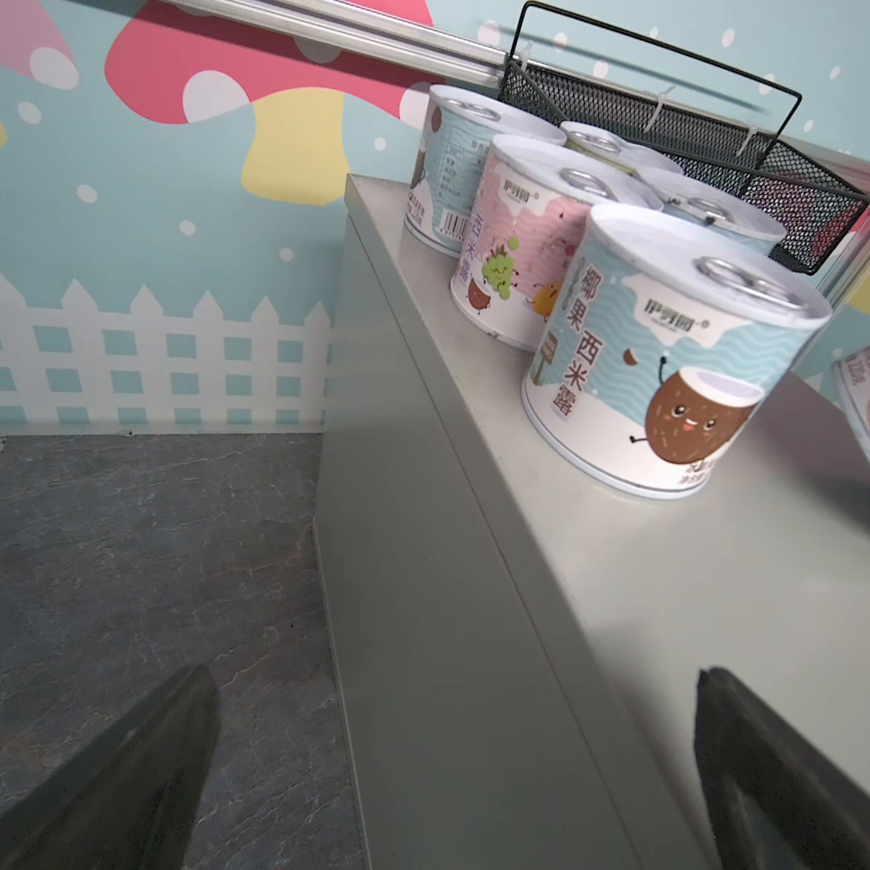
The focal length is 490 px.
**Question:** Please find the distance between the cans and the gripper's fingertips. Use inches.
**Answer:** 3.8

